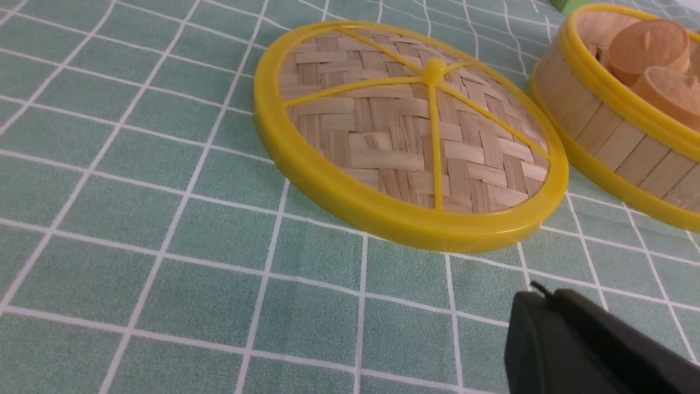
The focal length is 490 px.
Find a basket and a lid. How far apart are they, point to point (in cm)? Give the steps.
Basket: at (601, 136), depth: about 34.9 cm
Lid: at (415, 131), depth: about 29.8 cm
Gap in the image plane: about 13.7 cm
Depth gap = 34.9 - 29.8 = 5.1 cm
Total distance = sqrt(gap in the image plane^2 + depth gap^2) = sqrt(13.7^2 + 5.1^2) = 14.6 cm
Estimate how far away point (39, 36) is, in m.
0.308
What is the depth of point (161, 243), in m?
0.230
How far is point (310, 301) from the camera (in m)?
0.230
